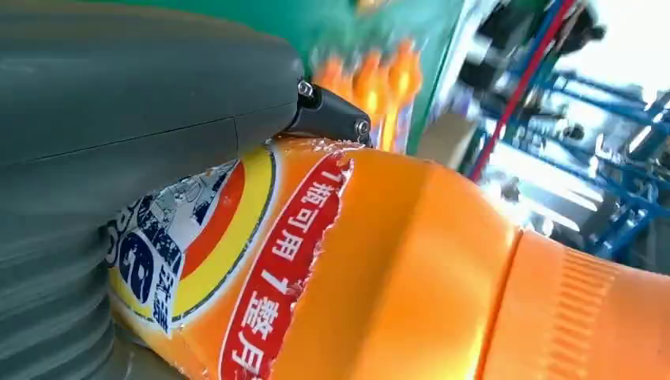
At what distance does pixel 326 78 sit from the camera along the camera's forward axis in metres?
0.429

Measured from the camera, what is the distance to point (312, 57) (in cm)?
41.7
